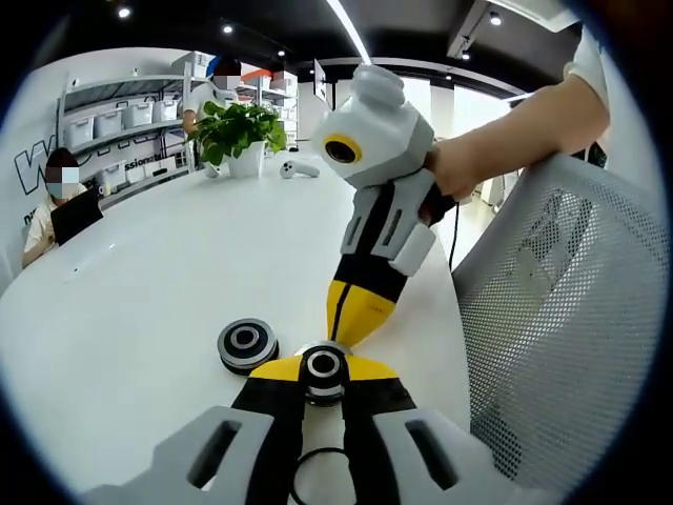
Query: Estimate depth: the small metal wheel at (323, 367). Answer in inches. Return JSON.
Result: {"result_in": 4.9}
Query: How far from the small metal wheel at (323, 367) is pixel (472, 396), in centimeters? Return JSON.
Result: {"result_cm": 12.0}
